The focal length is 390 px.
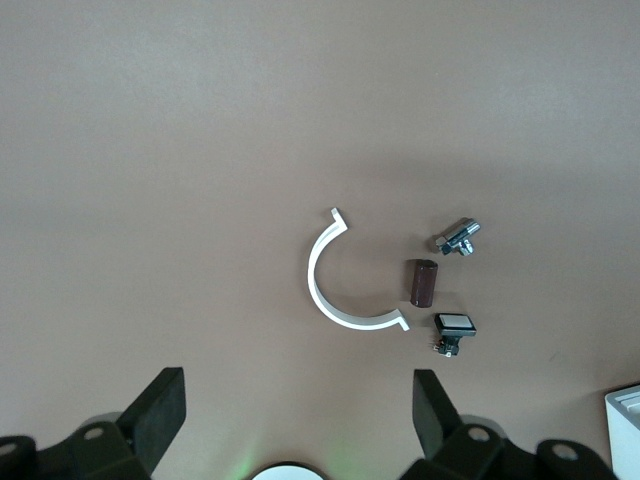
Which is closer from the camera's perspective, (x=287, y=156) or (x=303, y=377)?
(x=287, y=156)

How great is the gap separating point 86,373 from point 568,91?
0.77 metres

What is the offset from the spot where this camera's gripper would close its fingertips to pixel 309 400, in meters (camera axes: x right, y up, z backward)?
(-0.011, -0.183, -0.442)

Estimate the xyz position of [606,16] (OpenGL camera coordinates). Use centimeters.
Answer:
(32.4, 26.1, -44.2)

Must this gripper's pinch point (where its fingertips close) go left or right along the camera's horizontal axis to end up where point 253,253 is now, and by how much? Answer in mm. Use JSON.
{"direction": "left", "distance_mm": 84}

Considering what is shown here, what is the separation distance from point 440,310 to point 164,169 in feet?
1.39

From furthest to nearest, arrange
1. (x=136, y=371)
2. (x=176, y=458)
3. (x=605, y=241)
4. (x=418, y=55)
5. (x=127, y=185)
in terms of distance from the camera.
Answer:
(x=176, y=458)
(x=136, y=371)
(x=605, y=241)
(x=127, y=185)
(x=418, y=55)

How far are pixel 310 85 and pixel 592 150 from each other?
36.7cm

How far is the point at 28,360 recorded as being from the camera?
0.57 meters

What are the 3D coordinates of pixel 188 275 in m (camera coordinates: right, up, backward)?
(-0.186, -0.043, -0.535)

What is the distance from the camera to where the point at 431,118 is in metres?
0.47

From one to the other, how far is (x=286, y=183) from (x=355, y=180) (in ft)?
0.29

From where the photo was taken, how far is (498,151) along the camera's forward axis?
1.602ft

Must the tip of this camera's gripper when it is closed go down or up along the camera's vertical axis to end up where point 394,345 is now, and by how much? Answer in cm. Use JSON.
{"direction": "down", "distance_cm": 8.9}

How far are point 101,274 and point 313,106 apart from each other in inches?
14.45

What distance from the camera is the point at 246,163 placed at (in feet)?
1.60

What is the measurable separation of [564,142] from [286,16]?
37.3cm

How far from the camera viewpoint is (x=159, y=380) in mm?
140

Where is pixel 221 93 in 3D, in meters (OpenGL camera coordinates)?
(-0.121, 0.180, -0.460)

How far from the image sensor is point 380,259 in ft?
1.75

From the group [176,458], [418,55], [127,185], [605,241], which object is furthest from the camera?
[176,458]

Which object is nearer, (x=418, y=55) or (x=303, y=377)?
(x=418, y=55)

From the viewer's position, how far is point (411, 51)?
1.475ft

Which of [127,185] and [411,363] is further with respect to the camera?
[411,363]

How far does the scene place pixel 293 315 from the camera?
1.830 ft

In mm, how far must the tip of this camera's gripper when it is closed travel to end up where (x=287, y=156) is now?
366

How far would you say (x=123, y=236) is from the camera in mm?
516
